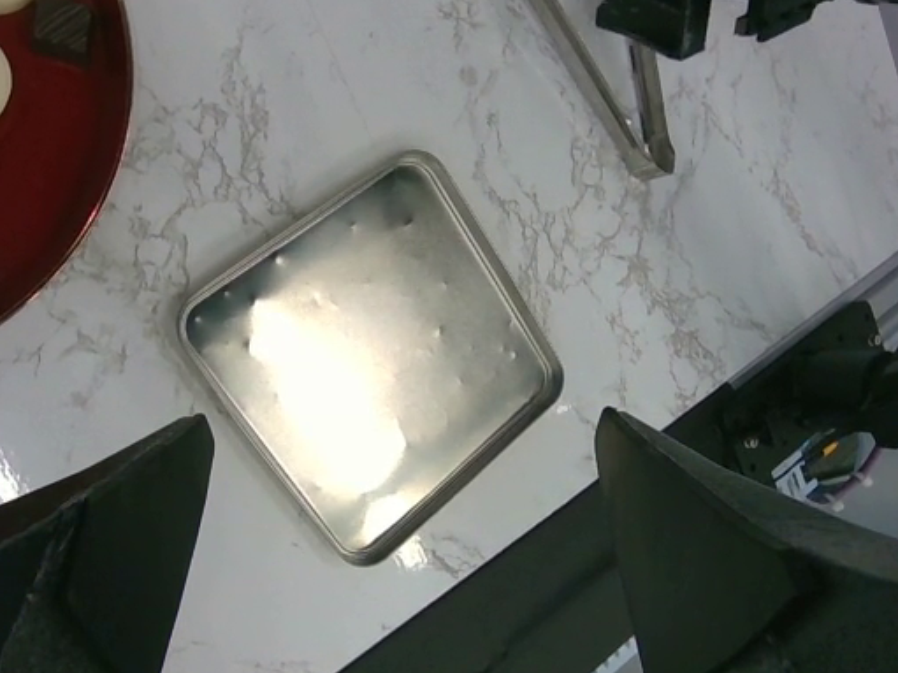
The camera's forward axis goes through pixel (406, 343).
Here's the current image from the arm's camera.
Estimate the position of the silver lid with respect to the gripper's fingertips: three numbers x, y, z in cm, camera axes x right, y down, z forward. (-2.4, -0.9, 25.4)
